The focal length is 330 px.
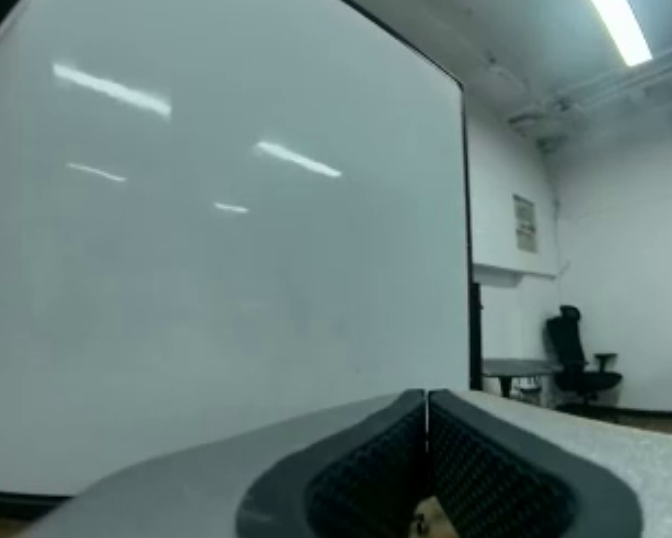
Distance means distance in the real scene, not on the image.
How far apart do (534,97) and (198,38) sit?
328.9 centimetres

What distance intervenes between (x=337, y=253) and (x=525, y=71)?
128.44 inches

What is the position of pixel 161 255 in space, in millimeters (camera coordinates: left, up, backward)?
(251, 15, -475)

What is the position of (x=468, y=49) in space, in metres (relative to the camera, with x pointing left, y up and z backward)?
(-0.990, 1.765, -2.156)

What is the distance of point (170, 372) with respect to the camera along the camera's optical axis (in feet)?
1.540

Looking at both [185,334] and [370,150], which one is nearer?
[185,334]

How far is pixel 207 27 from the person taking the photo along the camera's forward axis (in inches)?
20.08

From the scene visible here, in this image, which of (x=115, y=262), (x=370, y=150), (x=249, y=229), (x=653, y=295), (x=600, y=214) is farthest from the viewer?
(x=600, y=214)

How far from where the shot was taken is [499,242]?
2770 mm

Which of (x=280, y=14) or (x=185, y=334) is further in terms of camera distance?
(x=280, y=14)

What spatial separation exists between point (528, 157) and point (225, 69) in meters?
3.745

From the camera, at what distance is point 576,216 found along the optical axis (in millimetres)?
3174

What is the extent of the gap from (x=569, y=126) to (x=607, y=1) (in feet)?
7.038

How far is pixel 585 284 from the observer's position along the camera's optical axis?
3.043 m

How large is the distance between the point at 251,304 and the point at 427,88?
0.712 m

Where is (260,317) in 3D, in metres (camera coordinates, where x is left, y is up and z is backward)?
(0.121, -0.077, -0.543)

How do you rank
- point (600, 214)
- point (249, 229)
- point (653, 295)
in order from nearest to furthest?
point (249, 229)
point (653, 295)
point (600, 214)

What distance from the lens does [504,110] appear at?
294.2 centimetres

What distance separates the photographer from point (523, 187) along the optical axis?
3.107 m

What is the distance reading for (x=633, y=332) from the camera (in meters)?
2.521

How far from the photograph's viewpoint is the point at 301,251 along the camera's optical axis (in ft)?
1.927

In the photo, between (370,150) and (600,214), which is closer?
(370,150)

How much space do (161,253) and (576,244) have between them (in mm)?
4026
